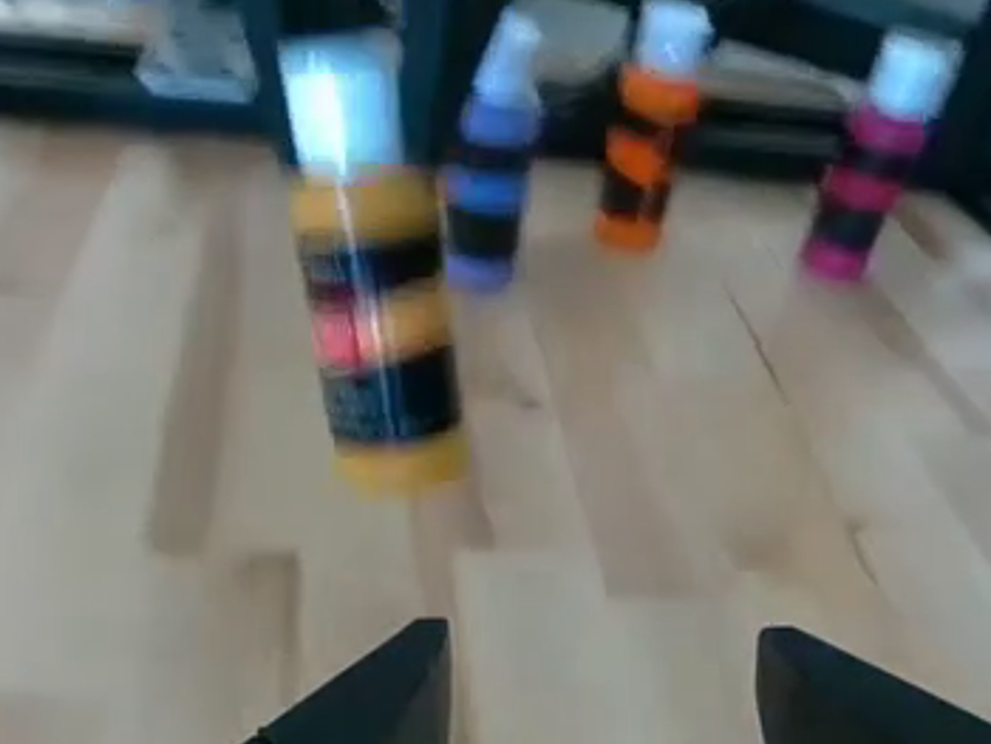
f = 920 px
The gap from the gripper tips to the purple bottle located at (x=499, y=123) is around 10.9 in.
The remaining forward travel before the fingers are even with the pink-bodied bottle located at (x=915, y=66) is 12.6 in.
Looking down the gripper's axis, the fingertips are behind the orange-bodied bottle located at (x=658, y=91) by 12.5 in.
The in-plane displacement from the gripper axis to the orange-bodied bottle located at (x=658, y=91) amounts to 1.8 in to the right and 3.4 in up.
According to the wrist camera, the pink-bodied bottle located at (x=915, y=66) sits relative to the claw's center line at 3.8 in up.
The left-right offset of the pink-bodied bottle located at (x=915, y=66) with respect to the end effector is 6.0 in to the right.
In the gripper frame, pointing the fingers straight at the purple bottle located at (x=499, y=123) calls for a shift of 0.8 in to the left and 2.8 in up.
